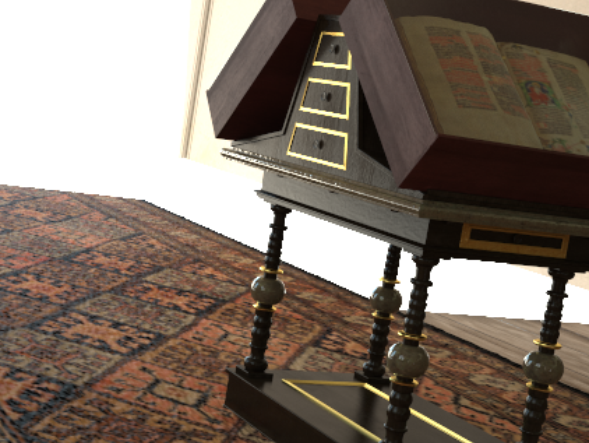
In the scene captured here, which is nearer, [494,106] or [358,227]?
[494,106]

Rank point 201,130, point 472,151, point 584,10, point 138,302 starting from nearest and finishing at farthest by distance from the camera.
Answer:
point 472,151
point 138,302
point 584,10
point 201,130

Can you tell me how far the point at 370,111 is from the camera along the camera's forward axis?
14.4ft

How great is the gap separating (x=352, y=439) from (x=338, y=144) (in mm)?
1142

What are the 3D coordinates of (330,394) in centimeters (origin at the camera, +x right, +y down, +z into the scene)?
(16, 76, 548)

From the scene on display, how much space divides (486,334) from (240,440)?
4.04 metres

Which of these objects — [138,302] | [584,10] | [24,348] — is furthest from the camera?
[584,10]

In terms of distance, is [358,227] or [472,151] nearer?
[472,151]

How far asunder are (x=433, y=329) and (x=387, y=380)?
2.76 meters

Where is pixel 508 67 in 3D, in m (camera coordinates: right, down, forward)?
(0.77, -0.55, 4.48)

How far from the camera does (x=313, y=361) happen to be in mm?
6909

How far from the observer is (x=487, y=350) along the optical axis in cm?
815

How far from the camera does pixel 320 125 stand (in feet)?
16.1

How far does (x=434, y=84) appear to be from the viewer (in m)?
4.21

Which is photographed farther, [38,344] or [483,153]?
[38,344]

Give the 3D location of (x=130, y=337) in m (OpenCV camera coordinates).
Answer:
(-0.90, 0.63, 6.73)

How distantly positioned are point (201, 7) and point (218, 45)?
0.94 meters

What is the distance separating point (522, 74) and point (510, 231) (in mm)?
569

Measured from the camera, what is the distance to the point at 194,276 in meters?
9.13

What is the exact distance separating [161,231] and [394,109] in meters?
7.20

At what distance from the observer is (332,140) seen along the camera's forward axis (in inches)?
189

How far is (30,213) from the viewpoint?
11.0 metres

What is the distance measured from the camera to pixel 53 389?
17.9 ft
